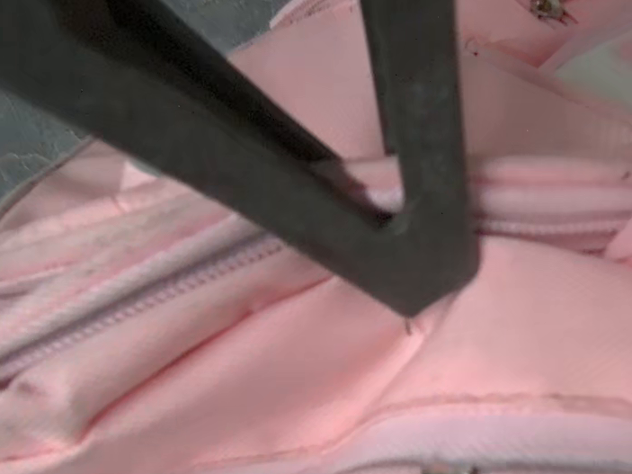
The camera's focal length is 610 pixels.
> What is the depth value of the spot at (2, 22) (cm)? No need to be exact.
Somewhere near 7 cm.
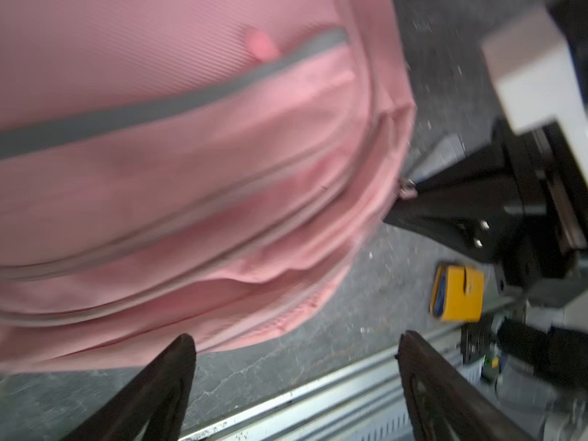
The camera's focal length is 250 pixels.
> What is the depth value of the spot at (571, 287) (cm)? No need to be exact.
Somewhere near 13 cm.
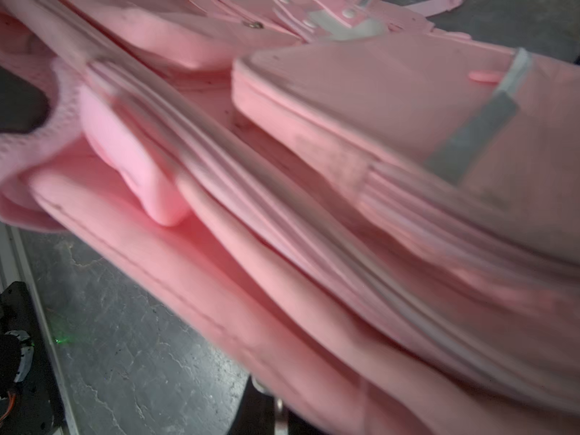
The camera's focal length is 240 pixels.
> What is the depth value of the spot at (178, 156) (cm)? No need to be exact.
Somewhere near 6 cm.
